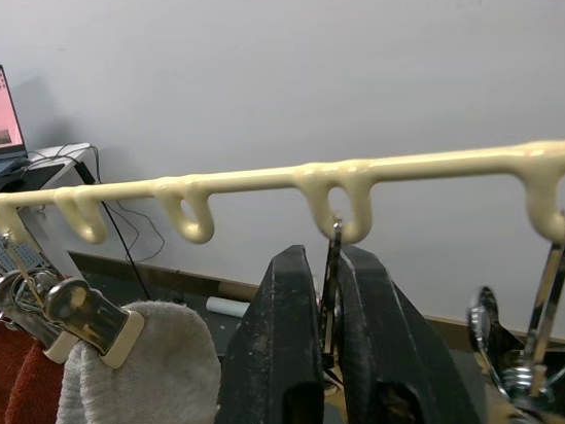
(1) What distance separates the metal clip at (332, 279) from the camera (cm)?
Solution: 8.9 cm
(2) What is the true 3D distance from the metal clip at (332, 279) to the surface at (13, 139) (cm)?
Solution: 114.2 cm
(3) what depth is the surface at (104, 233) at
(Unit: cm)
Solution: 10.9 cm
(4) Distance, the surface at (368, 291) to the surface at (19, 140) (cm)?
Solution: 114.5 cm
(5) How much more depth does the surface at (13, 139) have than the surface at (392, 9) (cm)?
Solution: 31.8 cm
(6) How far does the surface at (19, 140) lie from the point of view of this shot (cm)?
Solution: 98.7 cm
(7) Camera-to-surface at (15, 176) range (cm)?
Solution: 90.3 cm
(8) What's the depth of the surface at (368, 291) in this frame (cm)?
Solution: 7.5 cm
